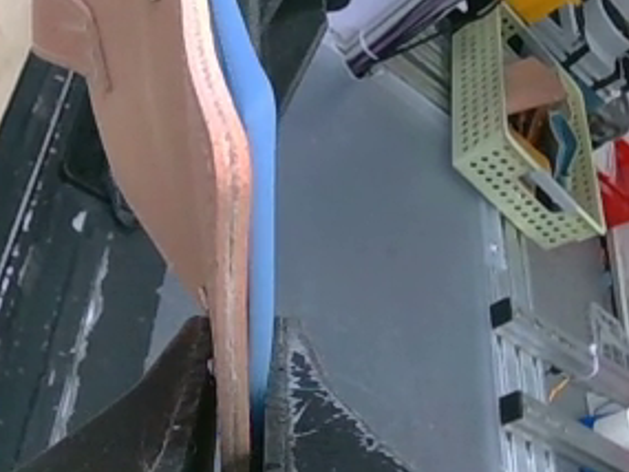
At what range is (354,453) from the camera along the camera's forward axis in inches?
3.49

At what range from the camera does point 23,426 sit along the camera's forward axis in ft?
1.702

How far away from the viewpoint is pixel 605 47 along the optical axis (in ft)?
4.963

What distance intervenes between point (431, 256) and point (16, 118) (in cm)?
46.4

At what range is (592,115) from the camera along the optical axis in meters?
1.783

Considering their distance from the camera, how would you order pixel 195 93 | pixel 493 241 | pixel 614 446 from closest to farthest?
pixel 195 93 → pixel 614 446 → pixel 493 241

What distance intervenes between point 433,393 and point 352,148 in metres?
0.265

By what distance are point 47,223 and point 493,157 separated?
1.871ft

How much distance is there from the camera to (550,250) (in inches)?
44.06

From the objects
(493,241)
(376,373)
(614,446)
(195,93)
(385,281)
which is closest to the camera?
(195,93)

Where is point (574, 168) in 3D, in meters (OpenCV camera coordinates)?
(0.344, -0.090, 1.138)

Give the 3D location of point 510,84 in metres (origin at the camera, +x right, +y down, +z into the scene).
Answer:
(0.242, -0.188, 1.059)

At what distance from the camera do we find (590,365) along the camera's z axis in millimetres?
1009

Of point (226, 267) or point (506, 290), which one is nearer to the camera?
point (226, 267)

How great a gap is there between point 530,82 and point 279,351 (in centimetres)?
100.9

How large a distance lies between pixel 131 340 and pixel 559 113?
731 millimetres

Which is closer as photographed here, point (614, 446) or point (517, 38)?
point (614, 446)

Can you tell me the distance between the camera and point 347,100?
0.939m

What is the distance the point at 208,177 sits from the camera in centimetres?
11.0

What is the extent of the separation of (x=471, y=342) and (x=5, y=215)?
19.73 inches

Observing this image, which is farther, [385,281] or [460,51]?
[460,51]

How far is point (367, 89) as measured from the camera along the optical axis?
98.1cm

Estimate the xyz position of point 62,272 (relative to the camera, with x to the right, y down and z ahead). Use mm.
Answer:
(-173, 25, 588)
